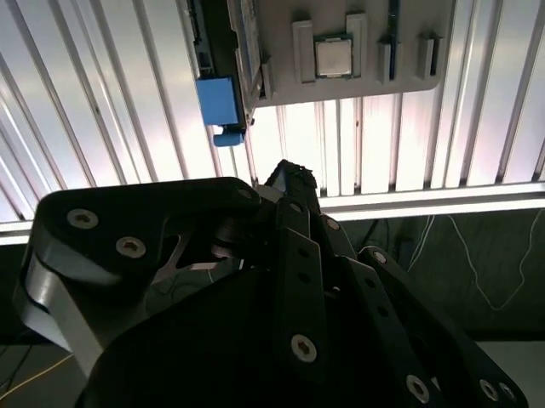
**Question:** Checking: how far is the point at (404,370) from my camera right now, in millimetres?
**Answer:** 68 millimetres

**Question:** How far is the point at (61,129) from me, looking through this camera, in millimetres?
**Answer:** 379 millimetres

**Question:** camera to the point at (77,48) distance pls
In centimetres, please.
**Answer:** 33.2 centimetres

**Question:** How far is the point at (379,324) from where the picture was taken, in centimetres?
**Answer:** 7.8 centimetres

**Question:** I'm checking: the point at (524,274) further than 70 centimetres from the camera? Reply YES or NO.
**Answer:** YES

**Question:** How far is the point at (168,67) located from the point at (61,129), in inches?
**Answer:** 5.9 inches

